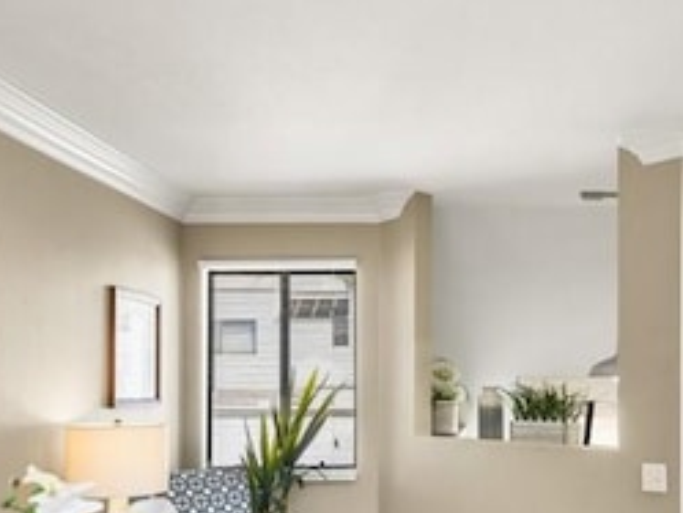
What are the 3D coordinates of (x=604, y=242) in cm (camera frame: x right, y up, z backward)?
(156, 9, -513)

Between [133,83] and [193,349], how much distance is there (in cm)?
225

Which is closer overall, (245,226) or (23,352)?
(23,352)

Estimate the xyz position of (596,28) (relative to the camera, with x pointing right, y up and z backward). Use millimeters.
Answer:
(752, 660, -2609)

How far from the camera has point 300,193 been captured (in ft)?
17.0

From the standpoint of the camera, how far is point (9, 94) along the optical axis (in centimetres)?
345

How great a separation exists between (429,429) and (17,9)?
2943 mm

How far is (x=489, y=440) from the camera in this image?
4524 mm

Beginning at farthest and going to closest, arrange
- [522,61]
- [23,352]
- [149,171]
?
1. [149,171]
2. [23,352]
3. [522,61]

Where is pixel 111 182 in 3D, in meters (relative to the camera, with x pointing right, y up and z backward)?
(-1.01, 0.31, -4.41)

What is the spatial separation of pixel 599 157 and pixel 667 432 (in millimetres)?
1358

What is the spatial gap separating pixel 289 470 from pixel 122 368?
1.05 meters

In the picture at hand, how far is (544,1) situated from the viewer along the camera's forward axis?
2451 millimetres

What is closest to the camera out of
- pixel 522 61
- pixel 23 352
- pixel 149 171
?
pixel 522 61

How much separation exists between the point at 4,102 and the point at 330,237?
2155 mm

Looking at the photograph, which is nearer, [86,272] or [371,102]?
[371,102]

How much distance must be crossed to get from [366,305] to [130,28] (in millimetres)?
2586

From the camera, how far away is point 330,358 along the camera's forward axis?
5.19 meters

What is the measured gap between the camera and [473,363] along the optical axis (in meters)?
5.17

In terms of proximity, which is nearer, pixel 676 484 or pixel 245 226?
pixel 676 484

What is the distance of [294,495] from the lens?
503 cm

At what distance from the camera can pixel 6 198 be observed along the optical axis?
354 cm

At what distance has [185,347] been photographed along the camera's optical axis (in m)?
5.30
